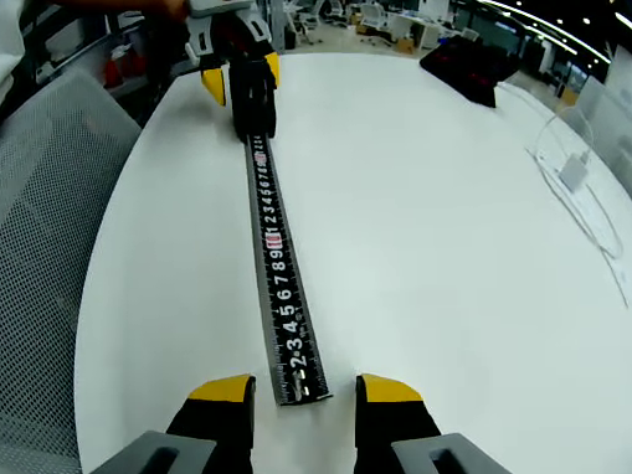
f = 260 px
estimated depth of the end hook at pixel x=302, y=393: 4.4in
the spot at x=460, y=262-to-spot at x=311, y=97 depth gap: 6.1in
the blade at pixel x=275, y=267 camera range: 6.3in
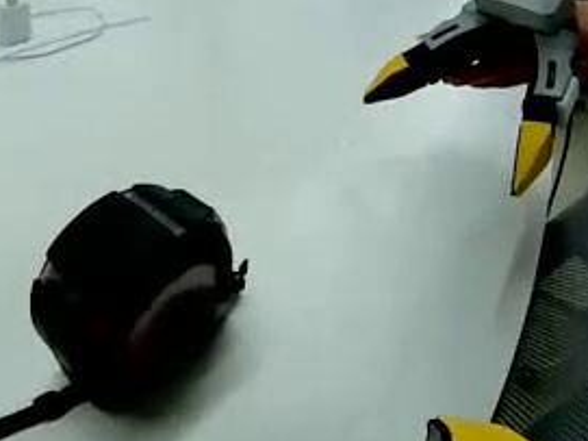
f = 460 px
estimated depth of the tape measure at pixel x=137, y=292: 5.7in
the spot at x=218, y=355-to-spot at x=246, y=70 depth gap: 11.3in
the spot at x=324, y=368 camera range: 9.0in
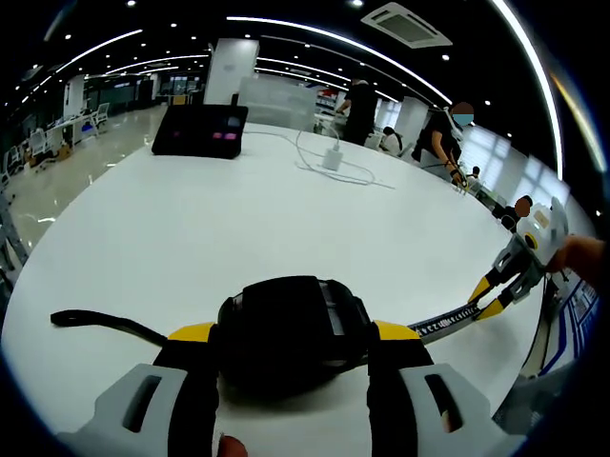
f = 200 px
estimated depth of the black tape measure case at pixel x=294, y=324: 3.0in
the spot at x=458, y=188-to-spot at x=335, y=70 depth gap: 131.3in
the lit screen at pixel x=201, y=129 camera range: 15.7in
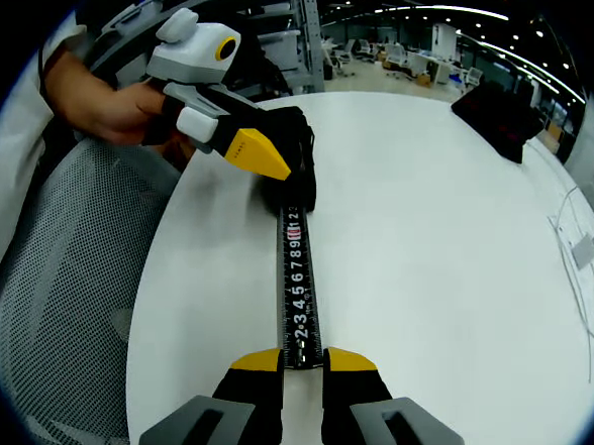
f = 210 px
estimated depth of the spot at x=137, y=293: 6.5in
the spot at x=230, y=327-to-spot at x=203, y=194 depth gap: 4.1in
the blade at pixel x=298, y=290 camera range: 5.0in
